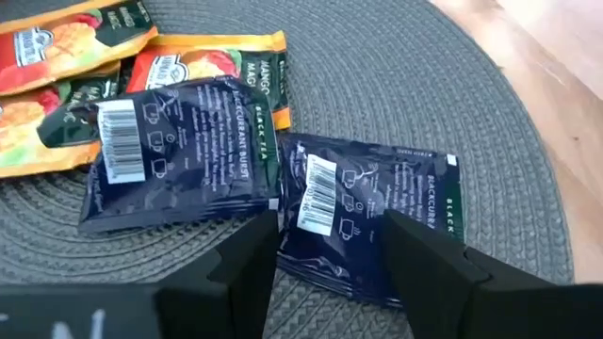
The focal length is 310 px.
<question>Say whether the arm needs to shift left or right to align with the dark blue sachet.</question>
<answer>Right.</answer>
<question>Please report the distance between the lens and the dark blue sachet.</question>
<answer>About 4.3 in.</answer>
